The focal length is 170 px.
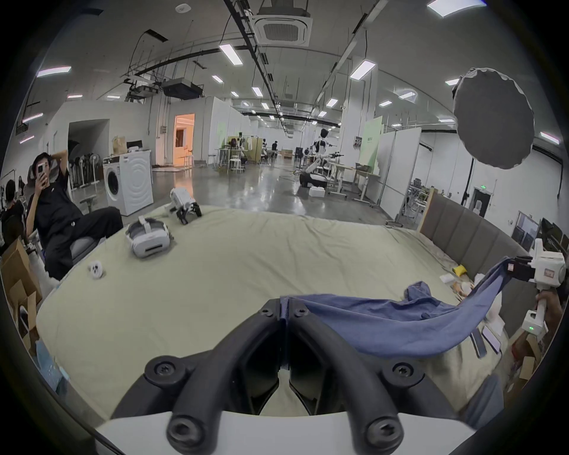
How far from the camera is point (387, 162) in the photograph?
302.7 cm

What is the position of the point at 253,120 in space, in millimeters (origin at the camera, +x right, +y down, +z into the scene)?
(-1358, -4665, 6235)

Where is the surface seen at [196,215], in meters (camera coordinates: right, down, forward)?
(-0.513, -0.071, 0.894)

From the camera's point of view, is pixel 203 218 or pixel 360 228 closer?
pixel 203 218

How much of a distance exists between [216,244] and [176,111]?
25.756 feet

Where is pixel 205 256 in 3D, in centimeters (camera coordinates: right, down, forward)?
(-29.9, 10.9, 58.4)

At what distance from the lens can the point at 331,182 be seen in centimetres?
452.2

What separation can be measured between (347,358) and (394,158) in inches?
147.08

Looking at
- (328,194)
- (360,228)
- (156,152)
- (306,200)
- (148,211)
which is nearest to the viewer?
(360,228)

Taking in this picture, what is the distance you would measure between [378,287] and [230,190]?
10.835 feet

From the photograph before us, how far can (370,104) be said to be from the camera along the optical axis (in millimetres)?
4386

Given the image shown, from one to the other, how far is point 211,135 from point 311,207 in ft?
17.826

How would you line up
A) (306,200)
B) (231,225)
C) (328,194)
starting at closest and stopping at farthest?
(231,225), (306,200), (328,194)

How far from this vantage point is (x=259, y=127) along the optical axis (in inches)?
249.74

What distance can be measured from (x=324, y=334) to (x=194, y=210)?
1.009 m

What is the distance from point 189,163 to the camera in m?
5.868

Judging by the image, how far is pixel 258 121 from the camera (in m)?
6.245

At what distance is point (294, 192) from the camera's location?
143.76 inches

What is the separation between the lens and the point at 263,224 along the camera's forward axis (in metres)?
0.891

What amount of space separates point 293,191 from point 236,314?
3.479 metres

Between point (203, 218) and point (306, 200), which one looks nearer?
point (203, 218)

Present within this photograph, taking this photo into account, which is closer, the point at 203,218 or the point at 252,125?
the point at 203,218

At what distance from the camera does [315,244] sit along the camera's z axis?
77.1cm
